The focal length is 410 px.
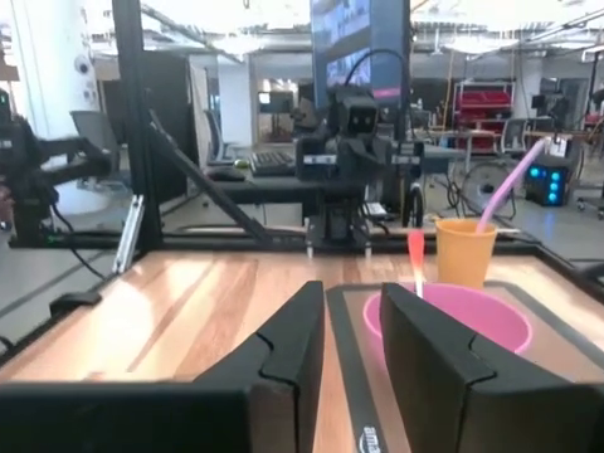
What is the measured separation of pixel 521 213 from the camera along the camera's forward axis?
447.4cm

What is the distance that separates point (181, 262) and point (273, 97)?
4.493 m

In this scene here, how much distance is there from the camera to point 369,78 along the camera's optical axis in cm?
107.6

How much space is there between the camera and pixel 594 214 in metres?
4.375

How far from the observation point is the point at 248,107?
4989 mm

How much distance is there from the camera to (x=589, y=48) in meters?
5.071

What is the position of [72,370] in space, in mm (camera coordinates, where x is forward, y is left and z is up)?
(424, 237, -149)

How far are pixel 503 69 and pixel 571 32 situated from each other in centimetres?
91.0

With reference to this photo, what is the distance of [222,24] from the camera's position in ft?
16.111

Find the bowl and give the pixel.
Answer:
(452, 312)

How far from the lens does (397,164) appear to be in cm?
58.8

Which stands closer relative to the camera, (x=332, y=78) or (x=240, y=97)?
(x=332, y=78)

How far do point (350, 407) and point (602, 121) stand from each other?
4.833 m

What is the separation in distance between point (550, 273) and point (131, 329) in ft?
2.106

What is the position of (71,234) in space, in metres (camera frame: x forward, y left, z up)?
(0.820, 0.459, -0.016)

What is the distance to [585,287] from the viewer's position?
588 millimetres

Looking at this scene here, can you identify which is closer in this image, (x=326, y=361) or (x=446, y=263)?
(x=326, y=361)
